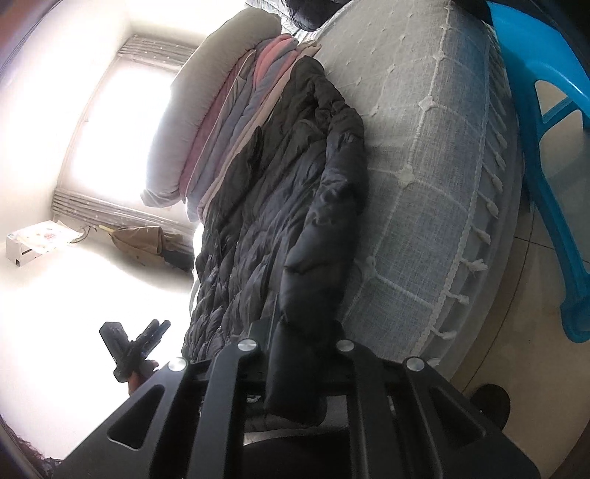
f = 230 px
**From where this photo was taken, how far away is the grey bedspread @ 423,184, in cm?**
Its depth is about 15.1 centimeters.

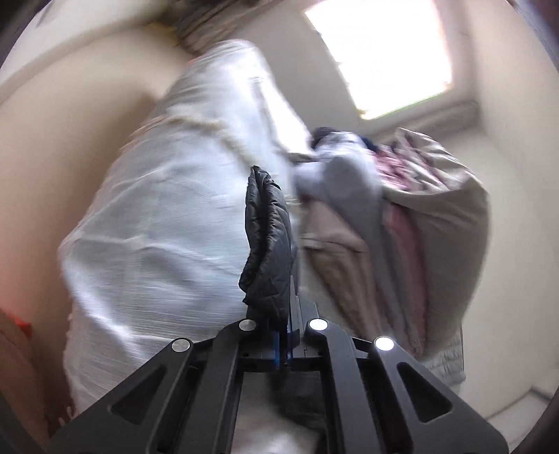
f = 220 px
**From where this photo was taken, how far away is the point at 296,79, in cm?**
Its depth is about 155.9 centimeters.

